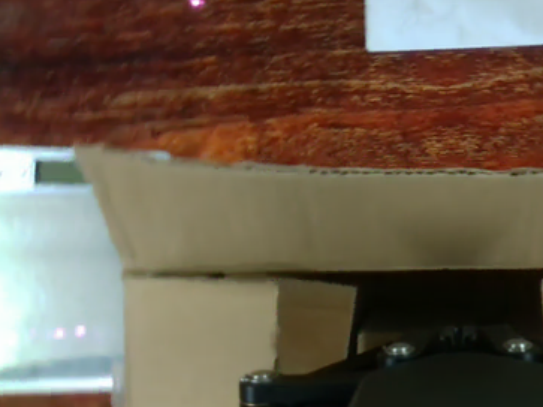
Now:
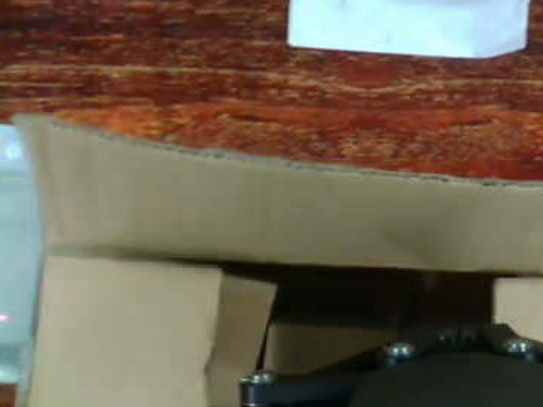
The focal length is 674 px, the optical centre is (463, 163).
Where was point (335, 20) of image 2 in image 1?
[410, 21]
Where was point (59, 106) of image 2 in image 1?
[164, 130]
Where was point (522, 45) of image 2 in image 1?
out of view
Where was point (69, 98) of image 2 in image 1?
[172, 121]
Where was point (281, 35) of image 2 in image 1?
[360, 42]
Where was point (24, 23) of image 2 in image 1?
[129, 55]
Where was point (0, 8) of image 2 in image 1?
[108, 43]
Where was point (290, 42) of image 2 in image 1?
[368, 48]
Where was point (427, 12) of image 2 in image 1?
[500, 2]
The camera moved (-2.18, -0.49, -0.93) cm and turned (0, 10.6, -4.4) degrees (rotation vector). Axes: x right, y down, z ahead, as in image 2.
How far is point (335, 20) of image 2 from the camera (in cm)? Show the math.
Match in image 1: (410, 21)
Lens distortion: small
Without the rotation = (410, 21) rotated by (0, -10.6, 4.4) degrees = (293, 8)
Parallax in x = 293 - 335 = -42 px
Pixels from centre = 293 - 463 = -170 px
Depth = (focal length * move right - pixels from centre * move ahead) / parallax = (674 * (-2.18) - (-170) * (-0.93)) / (-42) = (-1469.32 - 158.1) / (-42) = -1627.42 / (-42) = 38.7 cm
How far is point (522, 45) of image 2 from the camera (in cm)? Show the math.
Match in image 1: out of view, so can't triangulate
Estimated depth ~ 40.2 cm
